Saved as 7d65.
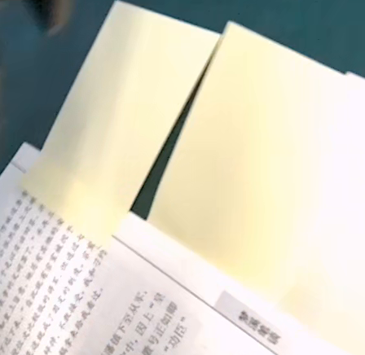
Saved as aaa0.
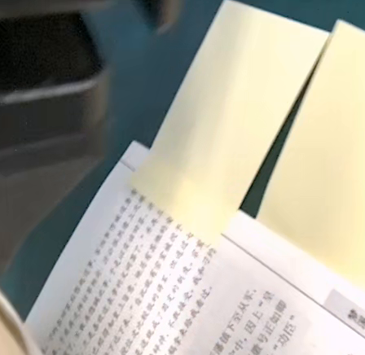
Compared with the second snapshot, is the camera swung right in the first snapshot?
yes
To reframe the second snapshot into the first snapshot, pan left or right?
right
